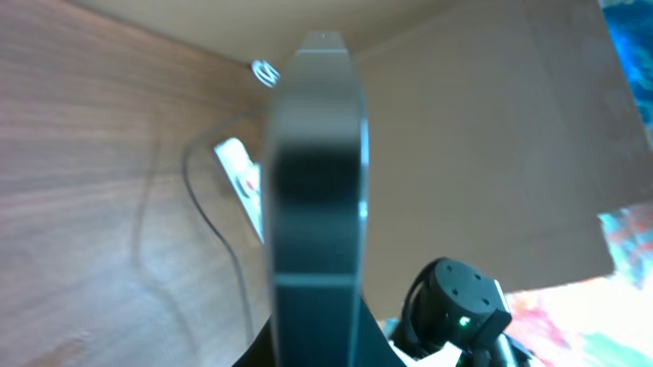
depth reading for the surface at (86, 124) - 375 mm
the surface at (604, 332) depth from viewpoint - 1995 mm
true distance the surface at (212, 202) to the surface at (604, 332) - 2537 mm
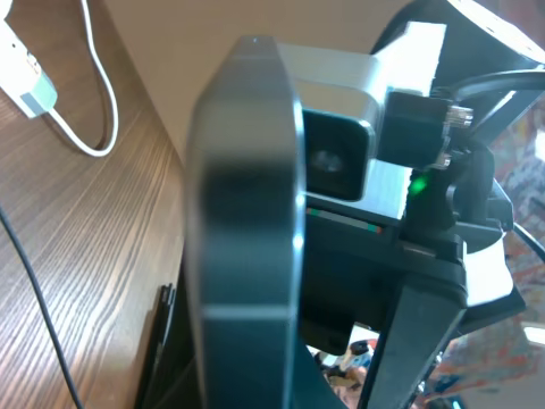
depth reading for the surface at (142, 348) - 513 mm
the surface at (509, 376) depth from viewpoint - 3094 mm
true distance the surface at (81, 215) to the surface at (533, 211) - 3296 mm
